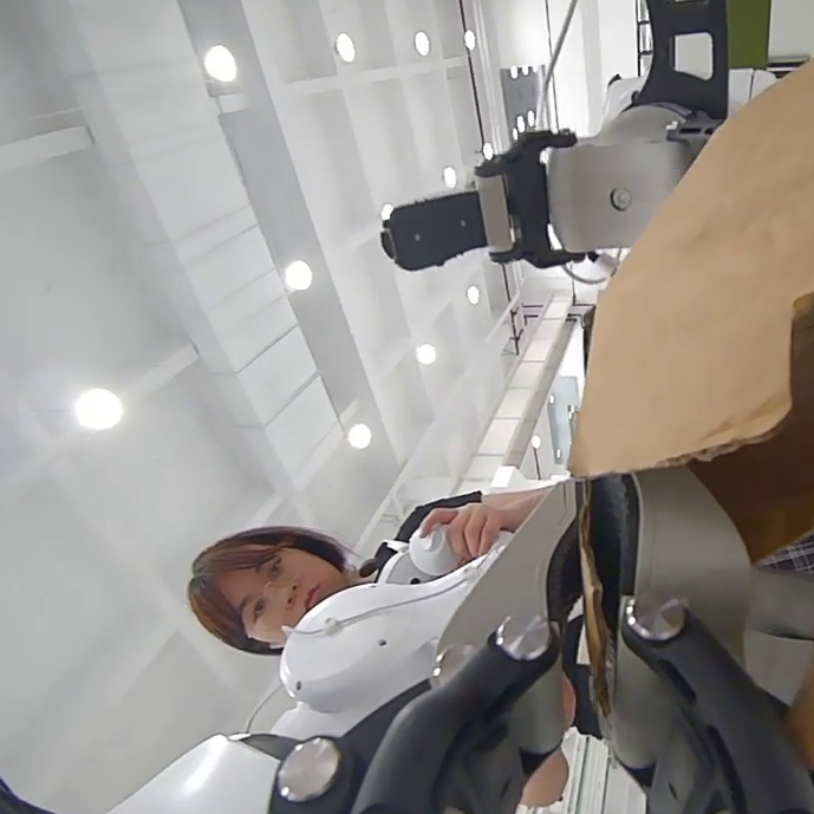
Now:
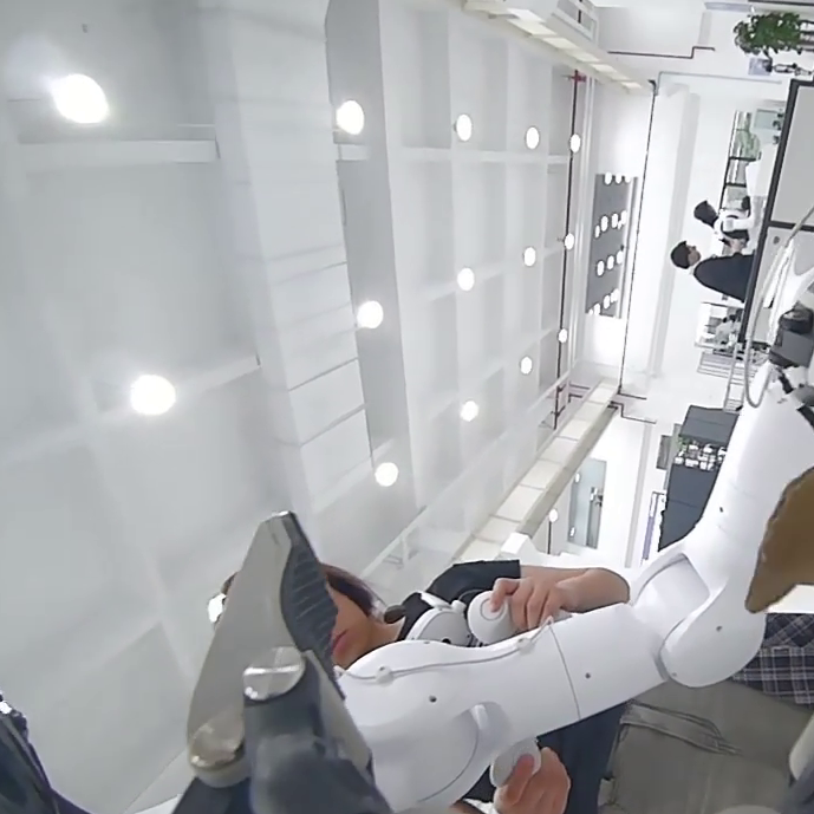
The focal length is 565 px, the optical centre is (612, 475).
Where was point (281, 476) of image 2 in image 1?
[254, 461]
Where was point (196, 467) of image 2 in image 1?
[166, 470]
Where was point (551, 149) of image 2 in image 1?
[445, 52]
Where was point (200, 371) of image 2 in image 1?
[140, 373]
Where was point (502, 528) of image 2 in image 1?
[487, 465]
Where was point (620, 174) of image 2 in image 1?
[526, 64]
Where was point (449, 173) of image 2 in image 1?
[342, 102]
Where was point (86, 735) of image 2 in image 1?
[139, 745]
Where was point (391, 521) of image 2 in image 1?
[377, 481]
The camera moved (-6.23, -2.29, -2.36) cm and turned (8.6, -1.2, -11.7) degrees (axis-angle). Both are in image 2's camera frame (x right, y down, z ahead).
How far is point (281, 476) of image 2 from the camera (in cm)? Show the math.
In image 1: (254, 461)
Lens distortion: small
With the camera's turn undone = (254, 461) rotated by (-8.6, 1.2, 11.7) degrees = (273, 475)
Parallax in x = 273 - 281 = -8 px, too small to triangulate
Depth by eye ~ 453.8 cm
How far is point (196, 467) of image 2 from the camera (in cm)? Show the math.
In image 1: (166, 470)
Lens distortion: too large to triangulate
Depth by eye ~ 401.0 cm
